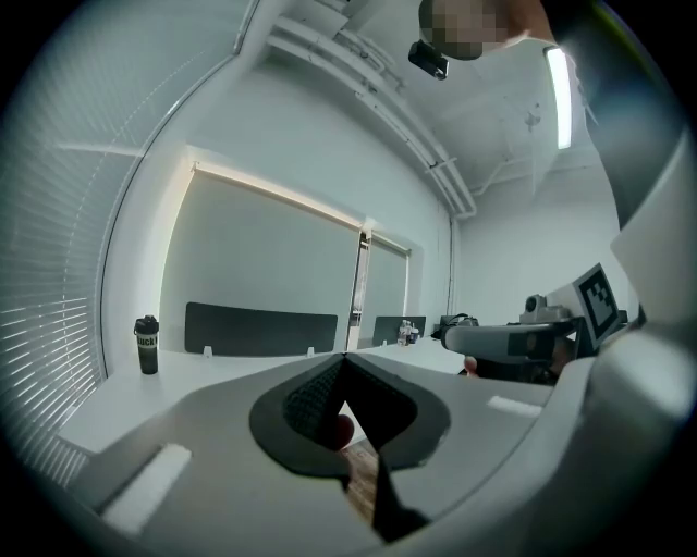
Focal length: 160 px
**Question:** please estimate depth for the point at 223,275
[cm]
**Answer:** It's about 77.0 cm away.

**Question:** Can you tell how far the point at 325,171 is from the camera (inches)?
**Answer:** Its depth is about 40.4 in.

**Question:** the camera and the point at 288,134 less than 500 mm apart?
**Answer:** no

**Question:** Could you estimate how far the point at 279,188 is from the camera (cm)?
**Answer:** Approximately 93.4 cm.

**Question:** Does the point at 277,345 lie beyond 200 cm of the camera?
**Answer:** no

